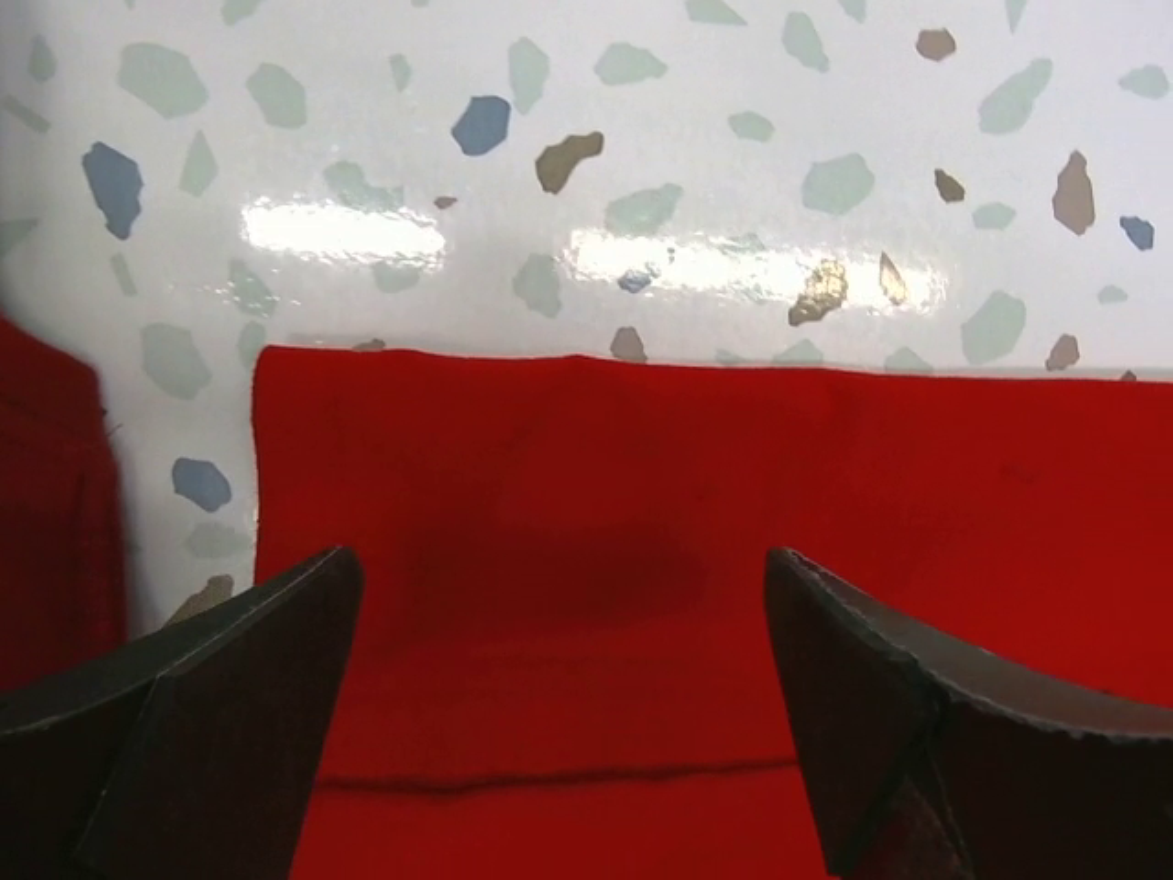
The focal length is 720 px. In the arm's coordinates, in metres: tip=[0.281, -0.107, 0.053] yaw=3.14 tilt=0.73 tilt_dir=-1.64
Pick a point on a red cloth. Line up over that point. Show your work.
Red cloth: at (563, 521)
Going straight down, the gripper lands at: (555, 522)
Offset right in the picture ≈ 0.002 m
Offset up in the picture ≈ 0.000 m
Picture right, in the arm's axes = (cos(yaw), sin(yaw)) = (cos(3.14), sin(3.14)) = (-1.000, 0.002)
Picture up, in the arm's axes = (-sin(yaw), cos(yaw)) = (-0.002, -1.000)
Move = offset right × picture right + offset up × picture up = 0.002 × (-1.000, 0.002) + 0.000 × (-0.002, -1.000) = (-0.002, 0.000) m
New position = tip + move = (0.281, -0.107) + (-0.002, 0.000) = (0.279, -0.107) m
Length of the move = √((-0.002)² + 0.000²) = 0.002 m
Lined up before moving (within 0.02 m)? 0.002 < 0.02, so yes
